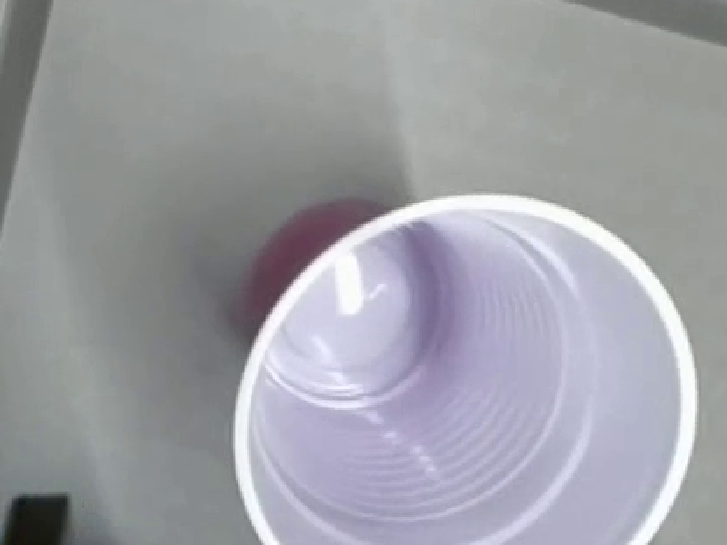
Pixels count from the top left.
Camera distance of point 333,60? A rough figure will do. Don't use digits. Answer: Three hundred fifty-eight millimetres
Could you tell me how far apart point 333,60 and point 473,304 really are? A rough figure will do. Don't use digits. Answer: Seventy-nine millimetres
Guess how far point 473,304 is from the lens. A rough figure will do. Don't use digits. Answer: Three hundred seventy-five millimetres
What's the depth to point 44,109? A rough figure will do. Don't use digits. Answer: Three hundred forty-three millimetres
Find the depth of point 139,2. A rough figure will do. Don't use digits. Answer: Three hundred forty-four millimetres
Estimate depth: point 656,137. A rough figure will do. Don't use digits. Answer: Three hundred eighty-three millimetres
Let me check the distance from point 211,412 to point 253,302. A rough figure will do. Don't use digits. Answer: Thirty-five millimetres
